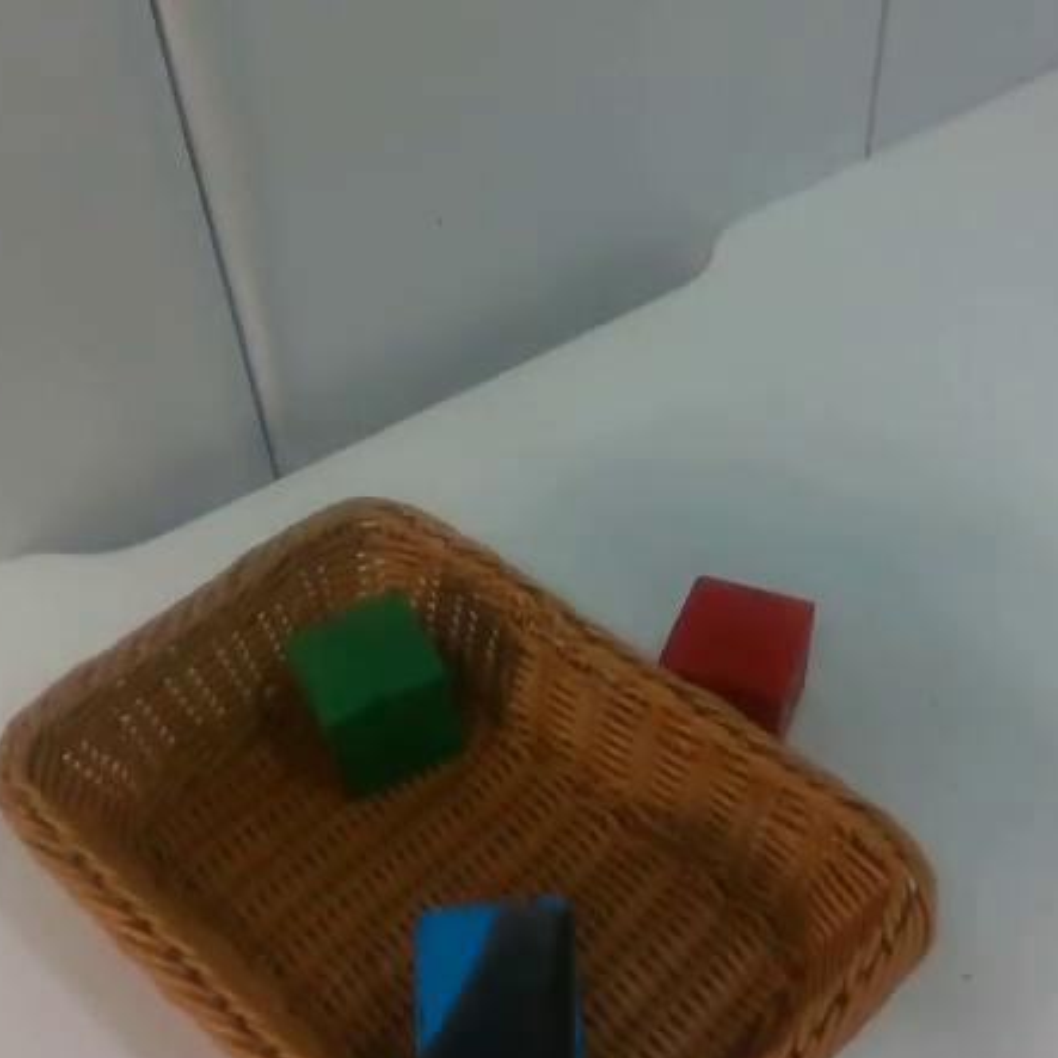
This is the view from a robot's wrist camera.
Is the strip of image to the left of the red cube seen at 739,648 narrower than the strip to its right? -> No.
To slide the red cube seen at 739,648 toward the centre of the photo, which side of it should you push on, right or left? -> Right.
